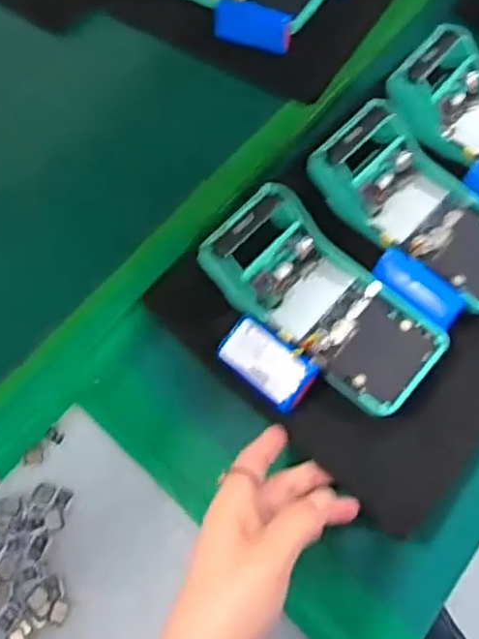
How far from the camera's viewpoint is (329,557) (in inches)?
15.91

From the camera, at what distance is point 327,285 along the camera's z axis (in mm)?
465

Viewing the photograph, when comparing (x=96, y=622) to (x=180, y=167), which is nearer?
(x=96, y=622)

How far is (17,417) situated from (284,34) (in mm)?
381

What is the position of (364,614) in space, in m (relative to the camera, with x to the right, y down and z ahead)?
(0.076, 0.173, 0.395)

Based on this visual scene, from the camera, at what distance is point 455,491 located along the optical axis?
41.4 cm

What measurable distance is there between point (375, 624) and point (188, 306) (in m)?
0.250

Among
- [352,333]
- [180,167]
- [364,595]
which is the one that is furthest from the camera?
[180,167]

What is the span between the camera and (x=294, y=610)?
1.304 feet

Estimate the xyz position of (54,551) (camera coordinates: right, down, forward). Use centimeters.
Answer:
(-11.8, 14.7, 43.7)

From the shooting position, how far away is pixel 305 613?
0.397m

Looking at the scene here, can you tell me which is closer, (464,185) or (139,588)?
(139,588)

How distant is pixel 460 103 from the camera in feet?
1.651

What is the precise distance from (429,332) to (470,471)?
3.65 inches

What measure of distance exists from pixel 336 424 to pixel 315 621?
114mm

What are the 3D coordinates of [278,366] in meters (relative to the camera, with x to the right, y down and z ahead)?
(0.027, 0.030, 0.427)

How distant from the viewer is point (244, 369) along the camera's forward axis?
435mm

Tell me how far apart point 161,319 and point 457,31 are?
1.099 ft

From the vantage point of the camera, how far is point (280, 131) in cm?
52.3

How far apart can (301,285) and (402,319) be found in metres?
0.079

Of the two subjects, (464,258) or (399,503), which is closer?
(399,503)

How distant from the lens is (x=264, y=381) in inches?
16.97

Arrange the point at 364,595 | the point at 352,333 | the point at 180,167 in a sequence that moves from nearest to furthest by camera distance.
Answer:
the point at 364,595
the point at 352,333
the point at 180,167
